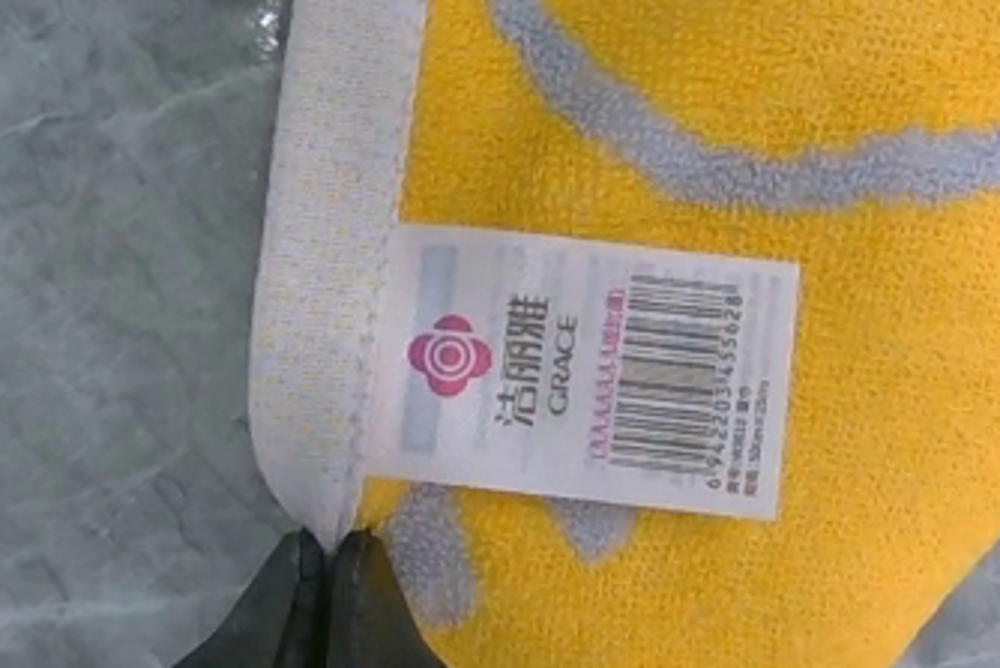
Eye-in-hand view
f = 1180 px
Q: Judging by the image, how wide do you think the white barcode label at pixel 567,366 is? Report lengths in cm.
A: about 3.3 cm
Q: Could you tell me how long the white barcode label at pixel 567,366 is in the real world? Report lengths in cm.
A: about 5.4 cm
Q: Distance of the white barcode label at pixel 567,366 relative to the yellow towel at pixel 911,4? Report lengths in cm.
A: about 6.2 cm
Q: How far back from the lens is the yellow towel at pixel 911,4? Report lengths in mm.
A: about 147 mm
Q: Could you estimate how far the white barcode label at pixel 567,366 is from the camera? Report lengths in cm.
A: about 15.4 cm
